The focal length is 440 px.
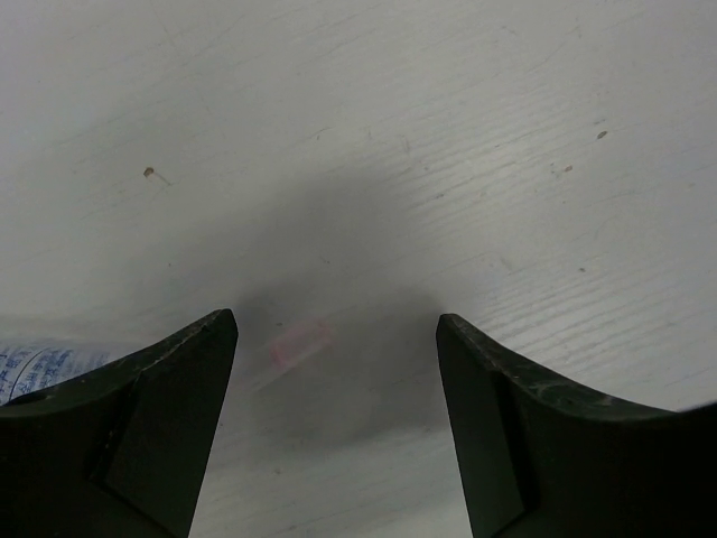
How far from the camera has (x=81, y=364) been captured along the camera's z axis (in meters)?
0.16

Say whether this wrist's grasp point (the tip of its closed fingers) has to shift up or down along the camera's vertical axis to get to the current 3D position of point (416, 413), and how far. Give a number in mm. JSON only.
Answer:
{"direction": "down", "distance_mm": 34}

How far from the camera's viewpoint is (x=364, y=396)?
6.22 inches

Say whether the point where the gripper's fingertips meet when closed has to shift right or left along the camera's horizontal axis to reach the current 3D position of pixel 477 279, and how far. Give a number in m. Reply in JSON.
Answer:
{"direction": "right", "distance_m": 0.049}

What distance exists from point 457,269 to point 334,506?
0.10m

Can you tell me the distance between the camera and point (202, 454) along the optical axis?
0.12 m

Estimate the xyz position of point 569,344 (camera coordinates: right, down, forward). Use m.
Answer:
(0.077, 0.025, 0.153)

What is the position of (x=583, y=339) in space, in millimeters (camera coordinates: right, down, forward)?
(81, 23, 152)

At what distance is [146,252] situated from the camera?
0.508ft

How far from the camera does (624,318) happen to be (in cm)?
15.1

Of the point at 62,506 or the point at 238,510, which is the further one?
the point at 238,510

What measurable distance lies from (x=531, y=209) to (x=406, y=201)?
42 mm

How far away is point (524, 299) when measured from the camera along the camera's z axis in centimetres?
15.2

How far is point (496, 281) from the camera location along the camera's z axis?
0.496 feet

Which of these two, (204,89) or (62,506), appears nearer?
(62,506)

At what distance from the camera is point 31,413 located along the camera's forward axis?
0.06 m

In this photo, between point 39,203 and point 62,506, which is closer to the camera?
point 62,506

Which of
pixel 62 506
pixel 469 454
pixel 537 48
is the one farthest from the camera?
pixel 537 48

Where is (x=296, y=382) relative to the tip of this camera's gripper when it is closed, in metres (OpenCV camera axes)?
(-0.014, 0.023, 0.009)

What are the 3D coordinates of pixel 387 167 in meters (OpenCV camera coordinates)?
(0.012, -0.036, 0.148)

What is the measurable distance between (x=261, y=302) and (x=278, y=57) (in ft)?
0.27

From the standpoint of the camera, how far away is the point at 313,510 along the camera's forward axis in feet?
0.54

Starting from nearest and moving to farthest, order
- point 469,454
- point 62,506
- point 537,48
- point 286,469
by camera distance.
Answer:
point 62,506, point 469,454, point 537,48, point 286,469

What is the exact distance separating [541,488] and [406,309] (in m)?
0.09

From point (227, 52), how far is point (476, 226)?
4.02 inches

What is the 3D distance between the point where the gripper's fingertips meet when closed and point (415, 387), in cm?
3.8
